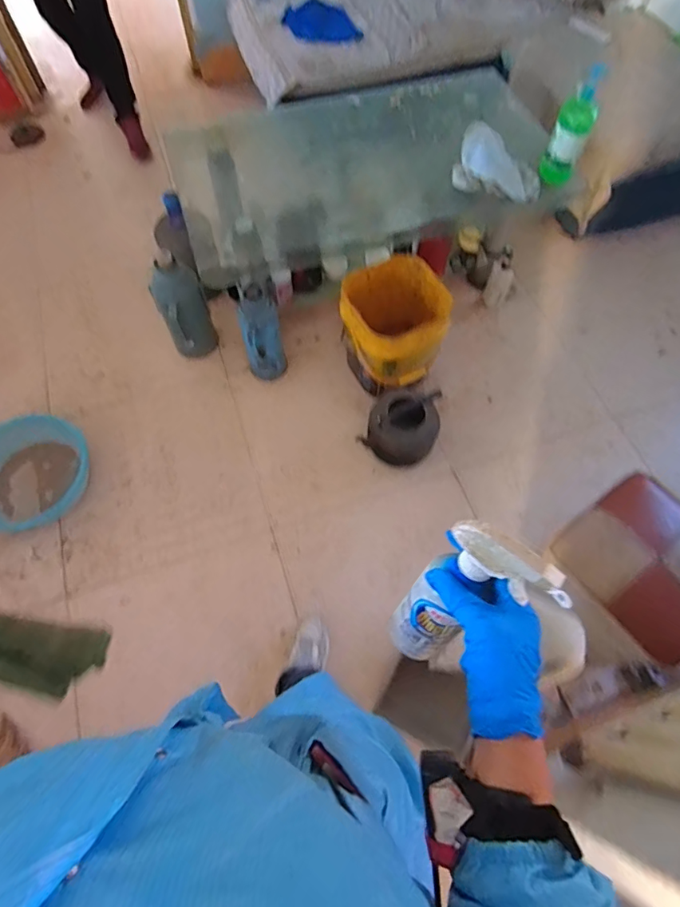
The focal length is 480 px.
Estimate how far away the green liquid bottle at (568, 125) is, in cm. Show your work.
Opposite edges: (598, 63), (548, 187)
Physical size ≈ 39.9 cm
Apparent size = √((598 − 548)² + (187 − 63)²) = 134 px
Distance from the camera = focal length × physical size / apparent size = 480 × 39.9 / 134 = 142.9 cm
